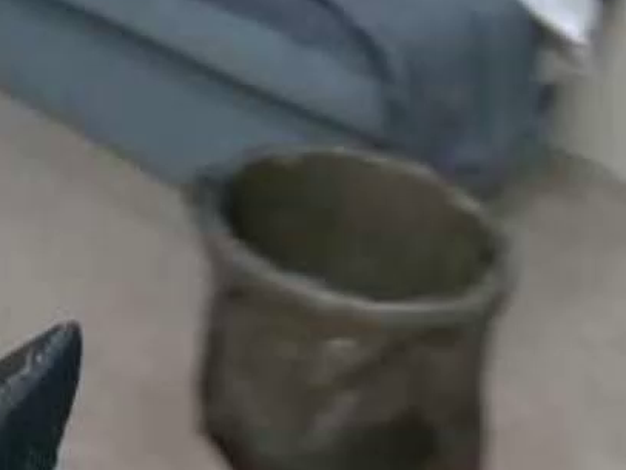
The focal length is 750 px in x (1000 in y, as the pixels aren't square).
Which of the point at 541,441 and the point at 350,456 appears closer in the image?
the point at 350,456

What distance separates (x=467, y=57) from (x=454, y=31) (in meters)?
0.04

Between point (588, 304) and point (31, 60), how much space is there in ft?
3.28

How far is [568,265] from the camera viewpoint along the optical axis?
3.930 feet

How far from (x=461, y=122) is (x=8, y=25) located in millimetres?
836

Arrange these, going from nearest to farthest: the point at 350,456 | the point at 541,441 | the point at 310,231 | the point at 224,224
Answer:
the point at 350,456, the point at 224,224, the point at 310,231, the point at 541,441

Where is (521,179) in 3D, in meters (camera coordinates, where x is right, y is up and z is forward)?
(0.397, 0.076, 1.456)

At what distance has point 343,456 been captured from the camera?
0.51 meters

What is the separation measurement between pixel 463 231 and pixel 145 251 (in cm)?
54.7

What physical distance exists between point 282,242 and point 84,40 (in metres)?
0.73

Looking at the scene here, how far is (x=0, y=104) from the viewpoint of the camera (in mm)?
1413

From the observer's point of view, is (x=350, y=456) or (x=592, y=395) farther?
(x=592, y=395)

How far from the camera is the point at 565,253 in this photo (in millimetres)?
1237

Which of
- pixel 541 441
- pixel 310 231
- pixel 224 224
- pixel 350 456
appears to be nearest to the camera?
pixel 350 456

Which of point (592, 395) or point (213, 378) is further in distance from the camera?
point (592, 395)

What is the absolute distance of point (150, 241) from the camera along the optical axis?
42.76 inches

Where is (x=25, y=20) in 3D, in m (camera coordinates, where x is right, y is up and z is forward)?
(-0.509, 0.281, 1.362)

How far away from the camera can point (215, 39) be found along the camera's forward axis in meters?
1.09

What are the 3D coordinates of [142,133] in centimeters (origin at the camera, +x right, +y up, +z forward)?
(-27.8, 12.2, 124.8)

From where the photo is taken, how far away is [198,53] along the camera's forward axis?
111.1 cm

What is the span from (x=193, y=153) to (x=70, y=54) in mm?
292

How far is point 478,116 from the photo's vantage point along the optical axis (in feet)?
3.67

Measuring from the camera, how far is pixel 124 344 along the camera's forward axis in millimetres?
880
